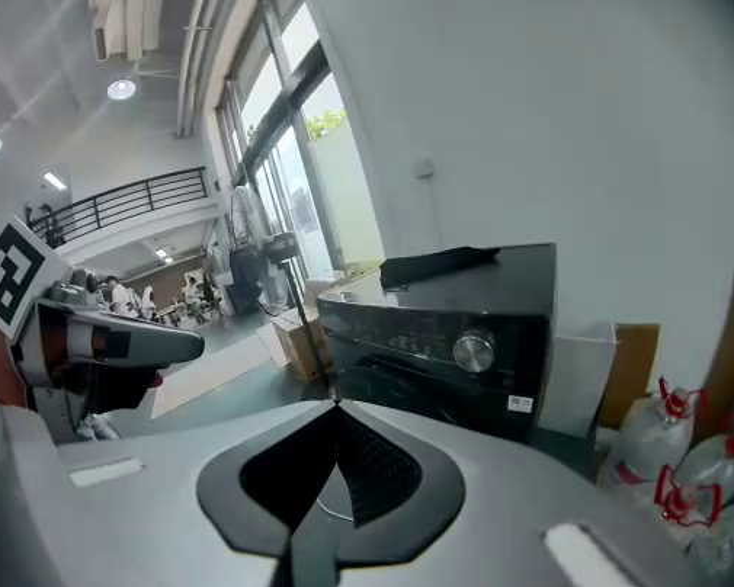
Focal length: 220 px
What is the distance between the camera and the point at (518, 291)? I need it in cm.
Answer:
about 32.5 cm
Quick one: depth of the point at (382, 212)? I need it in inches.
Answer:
about 48.8 in
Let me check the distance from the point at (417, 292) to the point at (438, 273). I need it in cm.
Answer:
about 13.8 cm
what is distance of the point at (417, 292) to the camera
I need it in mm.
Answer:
about 457 mm
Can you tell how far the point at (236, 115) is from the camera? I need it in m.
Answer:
about 2.595 m
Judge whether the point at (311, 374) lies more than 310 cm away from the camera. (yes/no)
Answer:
no
